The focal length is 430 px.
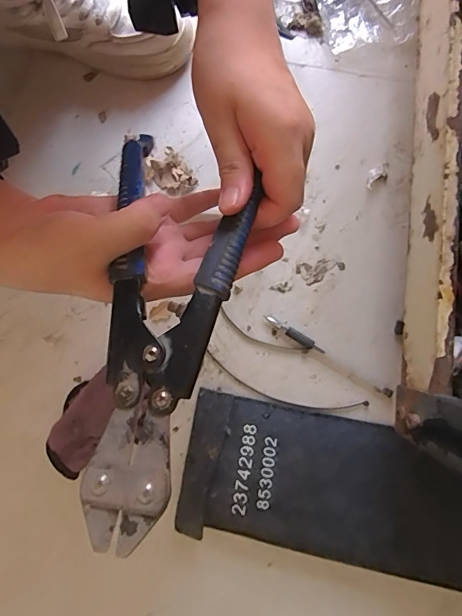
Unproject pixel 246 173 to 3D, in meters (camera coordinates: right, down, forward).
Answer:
(0.008, -0.074, 0.226)

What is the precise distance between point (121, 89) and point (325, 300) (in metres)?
0.32

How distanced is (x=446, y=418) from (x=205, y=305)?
0.489 ft

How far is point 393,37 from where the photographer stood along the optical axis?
436 mm

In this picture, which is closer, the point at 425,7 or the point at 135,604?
the point at 425,7

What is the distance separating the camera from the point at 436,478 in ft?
1.32

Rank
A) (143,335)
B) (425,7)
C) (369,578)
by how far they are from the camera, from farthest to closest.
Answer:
1. (369,578)
2. (425,7)
3. (143,335)

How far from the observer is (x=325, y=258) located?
43.5 cm

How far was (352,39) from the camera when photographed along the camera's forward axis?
429 mm

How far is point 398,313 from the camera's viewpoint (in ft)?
1.40

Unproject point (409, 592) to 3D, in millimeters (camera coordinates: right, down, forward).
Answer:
(148, 232, 409)

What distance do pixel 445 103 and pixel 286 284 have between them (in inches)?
8.28

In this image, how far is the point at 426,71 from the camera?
0.33m

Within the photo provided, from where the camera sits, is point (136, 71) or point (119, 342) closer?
point (119, 342)

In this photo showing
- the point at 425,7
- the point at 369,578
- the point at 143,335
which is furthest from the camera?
the point at 369,578

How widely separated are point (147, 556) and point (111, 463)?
0.882 feet

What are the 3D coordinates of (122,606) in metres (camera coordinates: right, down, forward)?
(-0.096, 0.254, 0.419)

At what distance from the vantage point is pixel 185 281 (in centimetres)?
24.5

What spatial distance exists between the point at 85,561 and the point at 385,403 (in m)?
0.31

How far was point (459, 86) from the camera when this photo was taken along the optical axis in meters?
0.29

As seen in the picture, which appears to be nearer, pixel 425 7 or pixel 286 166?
pixel 286 166

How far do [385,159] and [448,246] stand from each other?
0.634ft

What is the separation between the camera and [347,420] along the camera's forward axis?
1.385ft
